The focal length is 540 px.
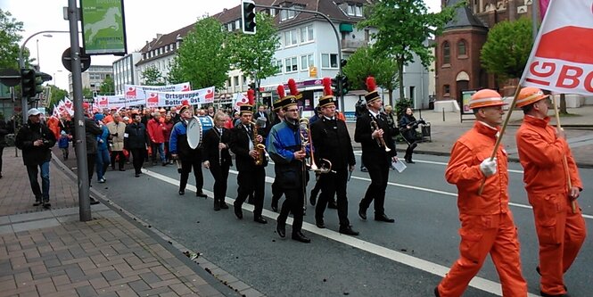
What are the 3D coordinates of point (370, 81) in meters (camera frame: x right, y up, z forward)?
(1.08, 0.98, 7.83)

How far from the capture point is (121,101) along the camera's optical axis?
28.2 metres

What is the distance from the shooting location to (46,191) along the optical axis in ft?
31.9

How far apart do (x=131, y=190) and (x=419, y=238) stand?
7438 millimetres

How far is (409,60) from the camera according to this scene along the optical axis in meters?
24.2

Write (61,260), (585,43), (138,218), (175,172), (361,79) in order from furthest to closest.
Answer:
(361,79) > (175,172) > (138,218) > (61,260) > (585,43)

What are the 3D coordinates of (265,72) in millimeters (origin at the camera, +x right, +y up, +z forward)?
(-2841, 6900, 48750)

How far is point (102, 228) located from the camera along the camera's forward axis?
25.1 ft

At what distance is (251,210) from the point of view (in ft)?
29.8

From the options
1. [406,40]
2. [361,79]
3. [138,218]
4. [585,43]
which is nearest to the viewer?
[585,43]

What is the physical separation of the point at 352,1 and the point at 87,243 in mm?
61094

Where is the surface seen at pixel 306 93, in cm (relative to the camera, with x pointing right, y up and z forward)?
(108, 607, 5881)

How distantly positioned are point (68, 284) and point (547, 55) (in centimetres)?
463

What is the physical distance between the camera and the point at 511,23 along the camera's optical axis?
140ft

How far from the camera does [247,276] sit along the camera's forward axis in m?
5.50

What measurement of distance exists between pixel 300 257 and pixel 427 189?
492 cm

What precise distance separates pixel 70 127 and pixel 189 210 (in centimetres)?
1144

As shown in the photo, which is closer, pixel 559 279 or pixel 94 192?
pixel 559 279

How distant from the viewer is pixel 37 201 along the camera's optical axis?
994 cm

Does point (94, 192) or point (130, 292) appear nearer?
point (130, 292)

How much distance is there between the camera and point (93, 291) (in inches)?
194

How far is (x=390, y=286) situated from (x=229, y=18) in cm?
7493

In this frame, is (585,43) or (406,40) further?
(406,40)
